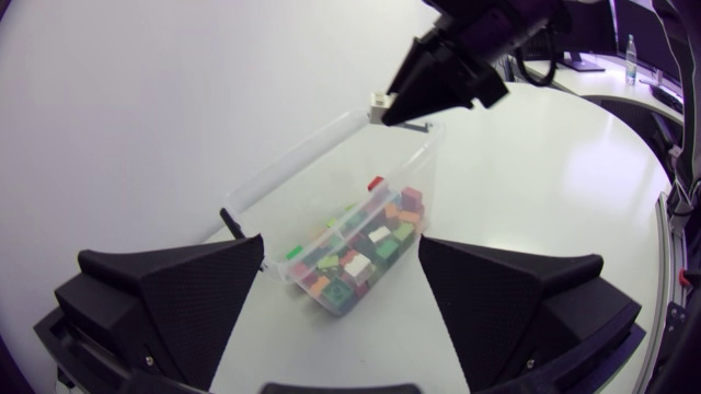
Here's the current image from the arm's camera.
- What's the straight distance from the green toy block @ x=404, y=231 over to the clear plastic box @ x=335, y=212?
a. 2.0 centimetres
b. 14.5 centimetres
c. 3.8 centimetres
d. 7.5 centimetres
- b. 14.5 centimetres
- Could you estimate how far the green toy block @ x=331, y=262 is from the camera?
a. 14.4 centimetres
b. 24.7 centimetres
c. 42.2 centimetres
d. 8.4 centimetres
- b. 24.7 centimetres
